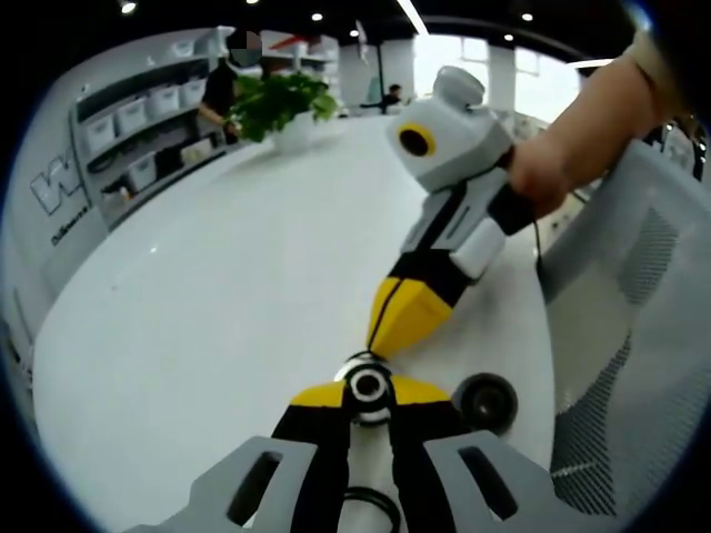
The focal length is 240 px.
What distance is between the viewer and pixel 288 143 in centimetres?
61.5

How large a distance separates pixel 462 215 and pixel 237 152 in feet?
3.89

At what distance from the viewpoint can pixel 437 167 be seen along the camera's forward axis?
0.14 m

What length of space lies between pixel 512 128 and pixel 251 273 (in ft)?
16.68

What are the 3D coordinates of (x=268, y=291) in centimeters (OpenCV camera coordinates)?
(-8.9, 1.7, 20.6)

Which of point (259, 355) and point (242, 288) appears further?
point (242, 288)

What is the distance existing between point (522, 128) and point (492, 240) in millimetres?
4997

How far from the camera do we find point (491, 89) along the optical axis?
2938mm

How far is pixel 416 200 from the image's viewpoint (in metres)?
0.32

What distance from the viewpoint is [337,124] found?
1.13m

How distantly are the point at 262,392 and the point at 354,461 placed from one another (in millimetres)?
76

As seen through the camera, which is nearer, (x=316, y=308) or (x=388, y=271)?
(x=316, y=308)

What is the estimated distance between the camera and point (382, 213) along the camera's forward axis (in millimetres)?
293

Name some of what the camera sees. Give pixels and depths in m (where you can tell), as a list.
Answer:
- wheel [367, 386]: 0.119 m
- loose black rubber ring [372, 510]

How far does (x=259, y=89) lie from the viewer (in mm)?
480

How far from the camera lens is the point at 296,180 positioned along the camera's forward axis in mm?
429

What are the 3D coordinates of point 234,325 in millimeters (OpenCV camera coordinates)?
(-110, 45, 178)

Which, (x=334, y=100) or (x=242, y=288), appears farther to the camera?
(x=334, y=100)
